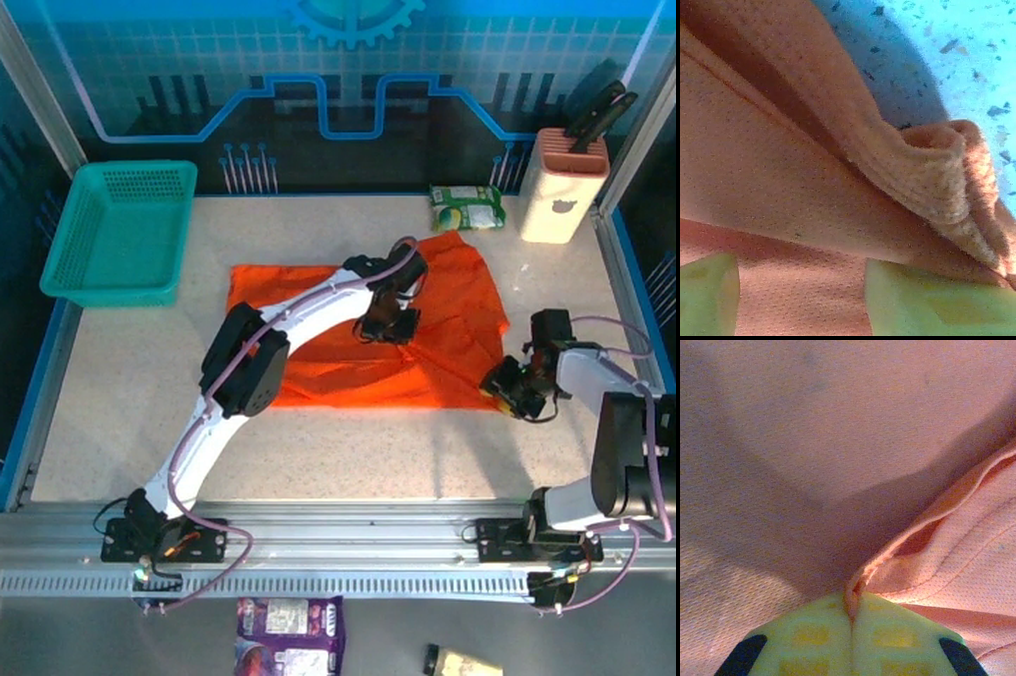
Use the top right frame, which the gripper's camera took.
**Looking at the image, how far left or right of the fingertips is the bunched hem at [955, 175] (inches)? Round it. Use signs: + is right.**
1

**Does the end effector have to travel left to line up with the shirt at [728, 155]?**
yes

